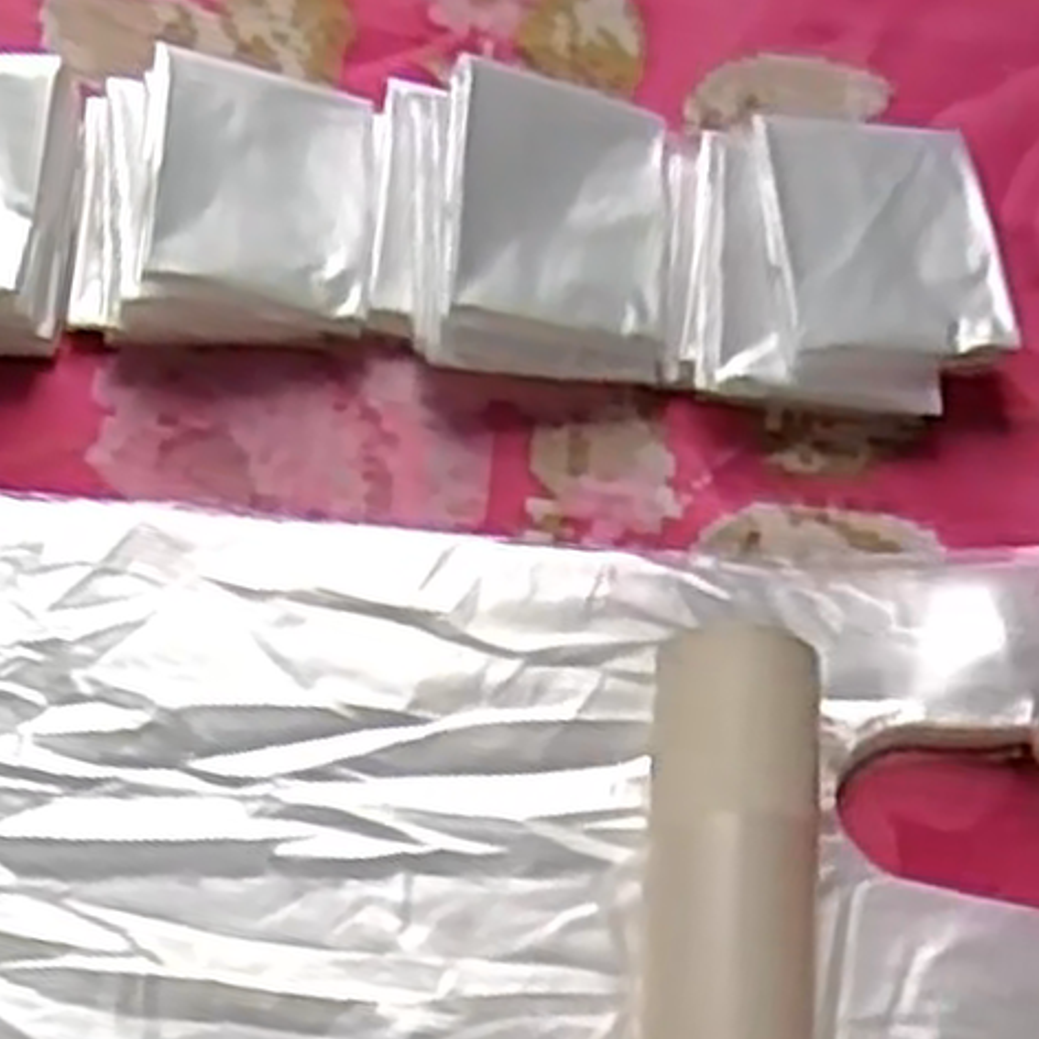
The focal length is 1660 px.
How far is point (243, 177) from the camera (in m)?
0.455
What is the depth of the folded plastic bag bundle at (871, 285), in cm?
47.1
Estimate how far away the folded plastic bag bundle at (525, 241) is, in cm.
46.7
